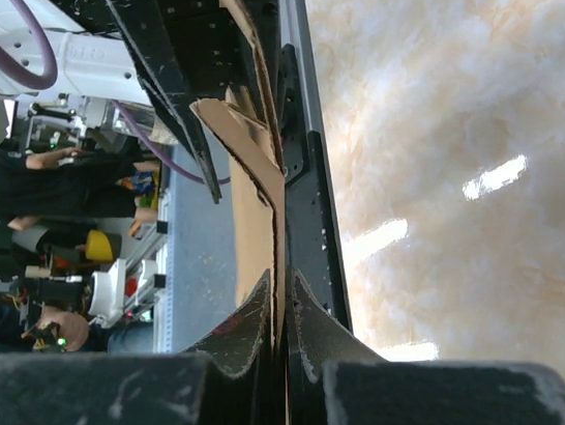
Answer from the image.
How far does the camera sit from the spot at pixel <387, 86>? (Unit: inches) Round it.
15
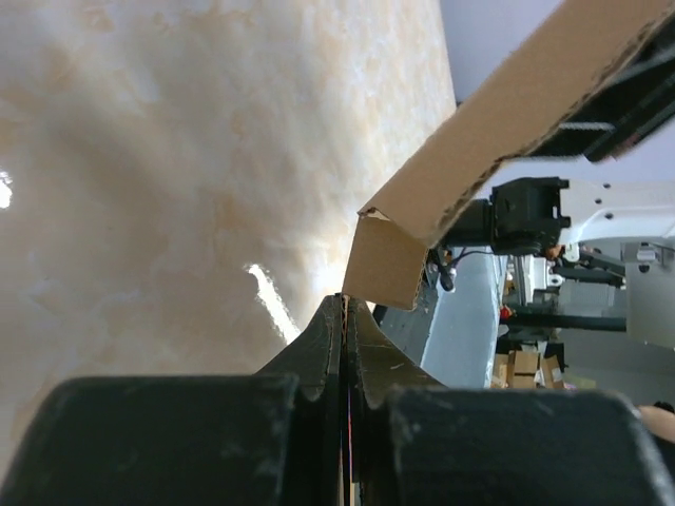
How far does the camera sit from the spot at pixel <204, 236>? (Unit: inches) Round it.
8
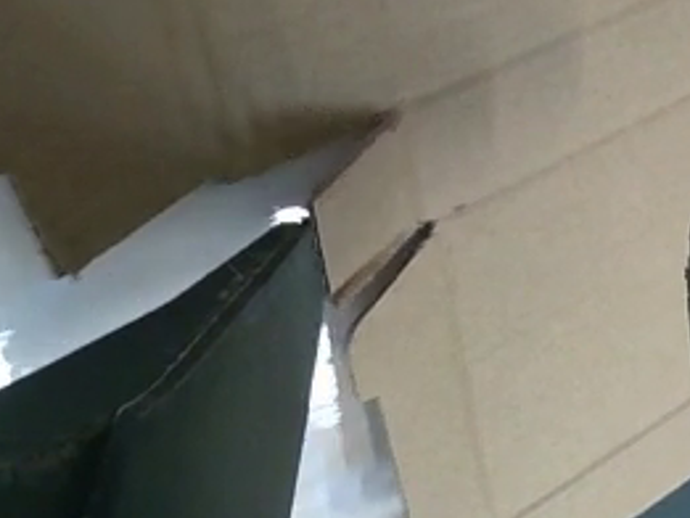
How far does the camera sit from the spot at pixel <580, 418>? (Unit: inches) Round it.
9
